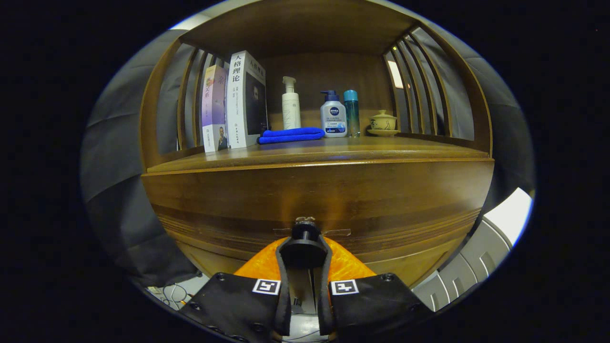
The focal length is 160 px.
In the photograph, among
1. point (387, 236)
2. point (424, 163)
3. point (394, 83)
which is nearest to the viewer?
point (424, 163)

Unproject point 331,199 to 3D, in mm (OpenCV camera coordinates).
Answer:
(18, 20, 124)

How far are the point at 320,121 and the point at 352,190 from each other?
0.384 metres

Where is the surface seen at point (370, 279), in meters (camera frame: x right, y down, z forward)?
(0.034, 0.064, 0.062)

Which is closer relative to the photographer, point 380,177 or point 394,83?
point 380,177

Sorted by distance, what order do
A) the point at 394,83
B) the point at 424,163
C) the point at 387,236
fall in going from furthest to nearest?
the point at 394,83 > the point at 387,236 > the point at 424,163

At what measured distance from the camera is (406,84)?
0.926 feet

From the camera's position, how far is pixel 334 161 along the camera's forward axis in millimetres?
117

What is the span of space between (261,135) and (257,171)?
216 mm

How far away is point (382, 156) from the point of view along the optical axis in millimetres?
112

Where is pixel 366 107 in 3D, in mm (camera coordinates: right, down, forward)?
(178, -250, 414)

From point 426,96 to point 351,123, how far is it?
209 mm

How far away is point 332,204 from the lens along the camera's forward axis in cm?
12.5

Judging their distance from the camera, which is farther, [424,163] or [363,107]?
[363,107]

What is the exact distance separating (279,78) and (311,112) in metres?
0.173

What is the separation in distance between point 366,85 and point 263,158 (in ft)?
1.524

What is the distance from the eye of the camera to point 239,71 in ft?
0.718

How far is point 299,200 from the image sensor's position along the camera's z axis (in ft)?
0.415

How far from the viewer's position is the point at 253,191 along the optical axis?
0.423ft

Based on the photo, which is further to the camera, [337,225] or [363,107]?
[363,107]

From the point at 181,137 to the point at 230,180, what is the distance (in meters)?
0.240

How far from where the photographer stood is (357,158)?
0.114 m

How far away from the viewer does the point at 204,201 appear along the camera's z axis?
0.140 metres
